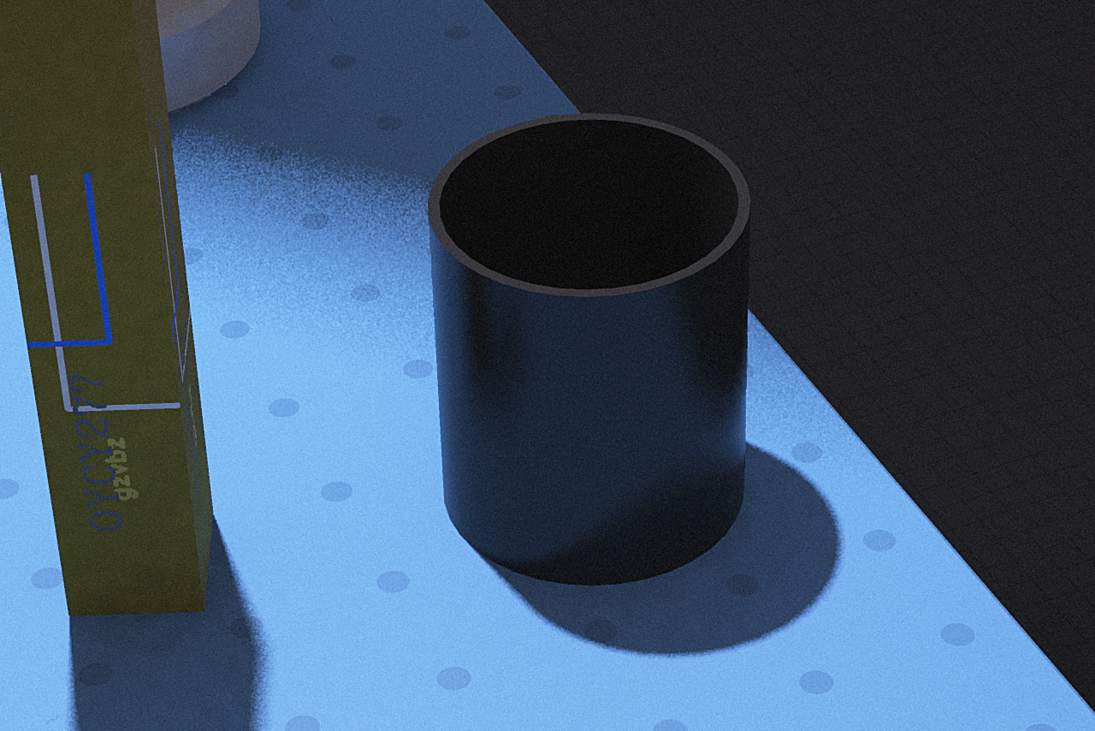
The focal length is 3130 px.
the mug near (591, 378) z distance from camera (m) ... 0.782
estimated depth of pixel (446, 672) (m) ... 0.799
pixel (710, 491) camera distance (m) ... 0.822
depth reading for pixel (17, 148) (m) ... 0.729
farther object (pixel (1056, 572) | pixel (202, 350)) ... pixel (1056, 572)
closer: pixel (513, 115) or pixel (1058, 163) ... pixel (513, 115)
pixel (17, 148) distance from the mug near (591, 378) (m) ... 0.154
